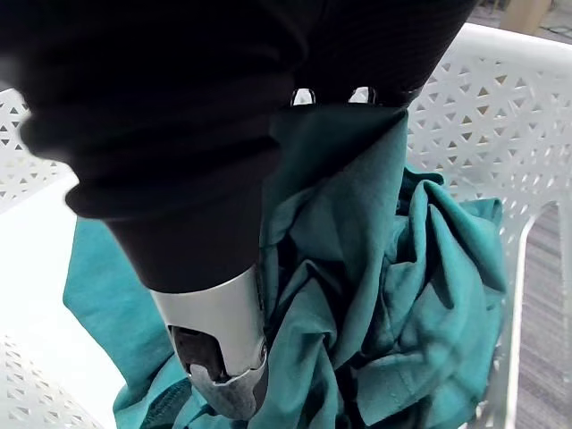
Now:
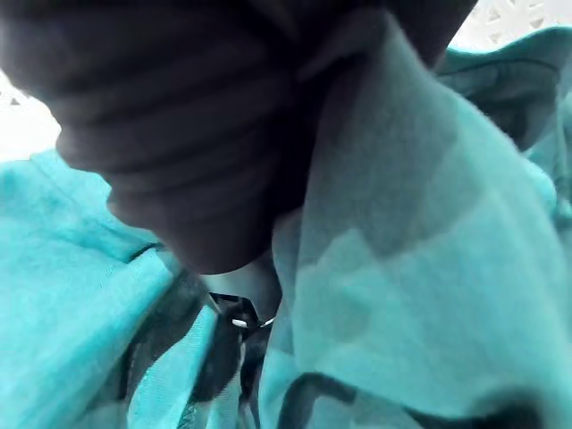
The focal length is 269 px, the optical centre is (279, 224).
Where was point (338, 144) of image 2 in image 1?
moved
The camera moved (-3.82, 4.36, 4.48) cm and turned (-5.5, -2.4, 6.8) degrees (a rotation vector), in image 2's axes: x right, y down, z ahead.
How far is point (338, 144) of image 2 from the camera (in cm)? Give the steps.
In image 1: it moved, so can't triangulate
Depth ≈ 5.4 cm
